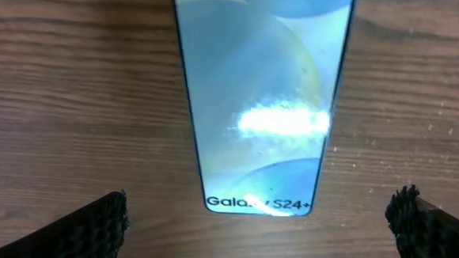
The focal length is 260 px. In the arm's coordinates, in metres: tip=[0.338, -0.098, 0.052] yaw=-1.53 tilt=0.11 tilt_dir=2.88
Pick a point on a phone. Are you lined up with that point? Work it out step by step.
Phone: at (259, 92)
Where the gripper would land: (253, 129)
Gap right in the picture: about 0.003 m
Gap up in the picture: about 0.022 m
Picture right, in the arm's axes = (cos(yaw), sin(yaw)) = (cos(-1.53), sin(-1.53)) = (0.041, -0.999)
Picture up, in the arm's axes = (-sin(yaw), cos(yaw)) = (0.999, 0.041)
Move = gap right * picture right + gap up * picture up = 0.003 * (0.041, -0.999) + 0.022 * (0.999, 0.041) = (0.022, -0.002) m
Goal = tip + move = (0.338, -0.098) + (0.022, -0.002) = (0.360, -0.100) m
Length of the move = sqrt(0.022^2 + (-0.002)^2) = 0.022 m
Lined up (within 0.02 m)? 0.022 >= 0.02, so no
